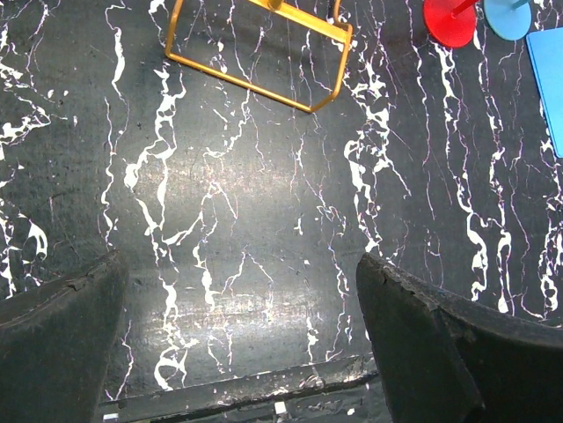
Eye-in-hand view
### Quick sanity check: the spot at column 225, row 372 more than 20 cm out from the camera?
yes

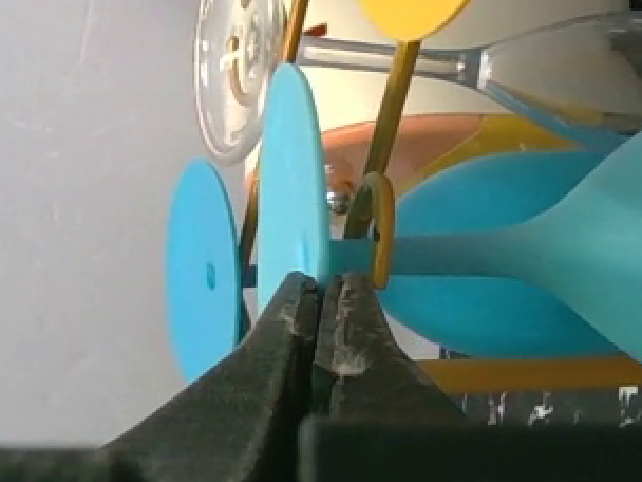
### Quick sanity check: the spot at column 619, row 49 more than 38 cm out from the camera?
no

